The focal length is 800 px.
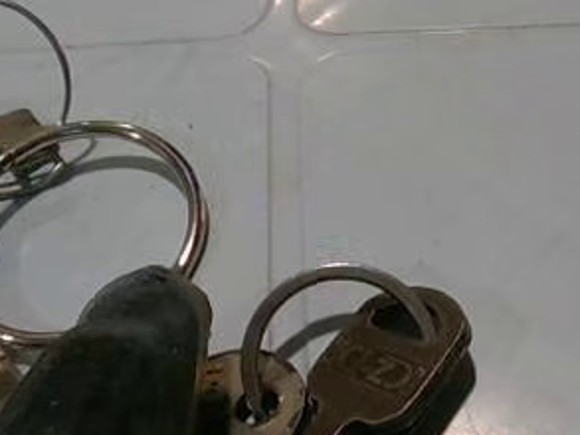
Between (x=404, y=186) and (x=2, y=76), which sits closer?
(x=404, y=186)

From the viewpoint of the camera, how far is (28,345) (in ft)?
0.378

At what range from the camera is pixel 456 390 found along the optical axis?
0.340 ft

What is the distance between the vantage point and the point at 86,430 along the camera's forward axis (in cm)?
6.7

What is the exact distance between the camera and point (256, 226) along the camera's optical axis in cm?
12.4

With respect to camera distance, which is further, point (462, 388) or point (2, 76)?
point (2, 76)

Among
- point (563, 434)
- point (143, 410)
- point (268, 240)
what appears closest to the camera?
point (143, 410)

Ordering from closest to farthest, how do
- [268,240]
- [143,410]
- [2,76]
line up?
1. [143,410]
2. [268,240]
3. [2,76]

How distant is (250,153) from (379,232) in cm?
2.7

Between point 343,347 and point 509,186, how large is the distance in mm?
38

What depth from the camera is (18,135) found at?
0.139 metres

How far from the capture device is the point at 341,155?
0.130m

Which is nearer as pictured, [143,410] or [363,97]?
[143,410]

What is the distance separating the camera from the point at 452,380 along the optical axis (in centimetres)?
10.5

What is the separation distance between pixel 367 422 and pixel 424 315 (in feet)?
0.053

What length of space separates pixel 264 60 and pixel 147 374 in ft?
0.265

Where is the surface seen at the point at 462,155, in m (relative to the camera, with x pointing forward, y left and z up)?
(0.125, -0.027, 0.010)

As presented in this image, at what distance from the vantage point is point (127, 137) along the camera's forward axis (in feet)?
0.445

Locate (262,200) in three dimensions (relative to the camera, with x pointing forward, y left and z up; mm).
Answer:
(127, 4, 3)

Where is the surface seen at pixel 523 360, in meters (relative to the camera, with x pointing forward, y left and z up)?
(0.104, -0.031, -0.019)

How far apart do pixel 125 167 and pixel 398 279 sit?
52 millimetres

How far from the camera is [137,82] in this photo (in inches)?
5.79
